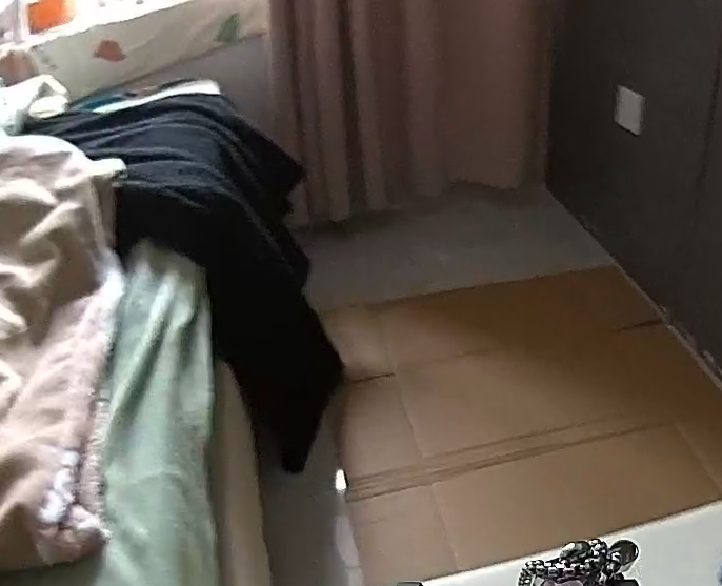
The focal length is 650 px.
The surface at (497, 378) and the surface at (75, 15) differ in depth, and the closer of them is the surface at (497, 378).
distance from the surface at (178, 300) to the surface at (62, 67) is roughly 113 cm
Seen from the camera, the surface at (456, 122) lies at a depth of 158 cm.
Between the surface at (427, 499) and the surface at (478, 162), the distance is 99 cm.
Along the camera's viewing axis, the surface at (478, 162) is 163 cm out.
The surface at (427, 499) appears at a camera distance of 91 cm.
Relative to the camera, the surface at (62, 67) sits at a depth of 142 cm.
Looking through the camera, the surface at (178, 300) is about 64 cm away.
